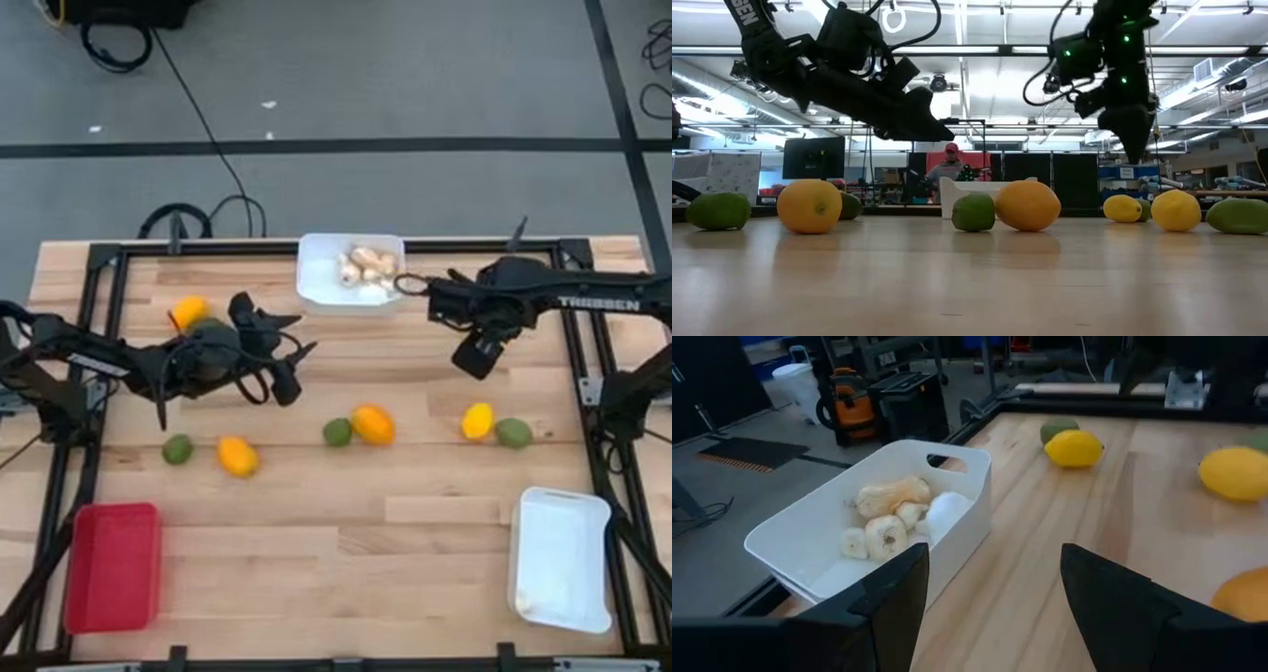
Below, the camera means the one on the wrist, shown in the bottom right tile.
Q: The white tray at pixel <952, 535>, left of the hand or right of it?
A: left
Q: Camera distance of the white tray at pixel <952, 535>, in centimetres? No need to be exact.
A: 25 cm
